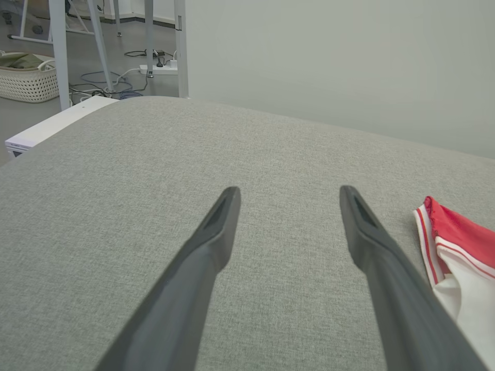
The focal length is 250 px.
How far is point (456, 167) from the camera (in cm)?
40.9
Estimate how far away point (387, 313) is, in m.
0.06
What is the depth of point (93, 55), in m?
1.68
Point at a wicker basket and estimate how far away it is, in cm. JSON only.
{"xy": [17, 78], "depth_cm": 92.5}
